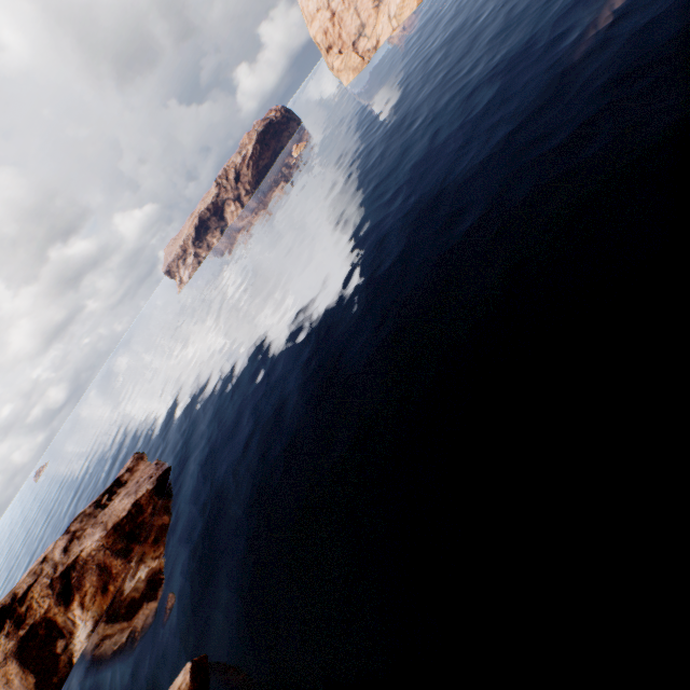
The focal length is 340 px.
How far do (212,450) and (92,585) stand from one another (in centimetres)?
2069

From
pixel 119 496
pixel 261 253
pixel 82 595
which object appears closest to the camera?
pixel 82 595

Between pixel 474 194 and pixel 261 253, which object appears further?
pixel 261 253

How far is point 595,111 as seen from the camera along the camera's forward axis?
75.7 feet

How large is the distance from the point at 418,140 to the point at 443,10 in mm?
50462

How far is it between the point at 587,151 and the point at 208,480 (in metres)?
43.2

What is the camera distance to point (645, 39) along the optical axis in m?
23.2

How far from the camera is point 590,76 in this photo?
25.4 m

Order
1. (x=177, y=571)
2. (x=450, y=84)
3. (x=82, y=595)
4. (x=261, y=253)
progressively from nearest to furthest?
(x=177, y=571), (x=82, y=595), (x=450, y=84), (x=261, y=253)

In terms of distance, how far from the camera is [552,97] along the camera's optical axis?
27453 mm

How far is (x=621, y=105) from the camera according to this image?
2169cm

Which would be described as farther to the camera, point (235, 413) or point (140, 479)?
point (140, 479)

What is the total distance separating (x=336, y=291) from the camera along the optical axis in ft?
125

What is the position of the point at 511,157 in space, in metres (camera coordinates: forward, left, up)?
(27.25, -13.16, 14.77)

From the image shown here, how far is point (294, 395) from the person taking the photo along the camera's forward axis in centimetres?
3303

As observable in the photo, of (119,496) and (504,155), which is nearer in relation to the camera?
(504,155)

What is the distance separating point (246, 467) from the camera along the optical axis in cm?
3278

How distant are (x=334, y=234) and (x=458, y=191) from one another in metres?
21.3

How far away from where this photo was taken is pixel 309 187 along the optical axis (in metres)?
75.9

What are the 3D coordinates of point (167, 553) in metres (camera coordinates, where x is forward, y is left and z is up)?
(35.50, 18.25, -21.47)

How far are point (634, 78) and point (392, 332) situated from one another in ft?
73.4

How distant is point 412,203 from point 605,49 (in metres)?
17.6

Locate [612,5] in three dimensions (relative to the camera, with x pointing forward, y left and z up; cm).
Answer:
(2783, -2161, 2735)
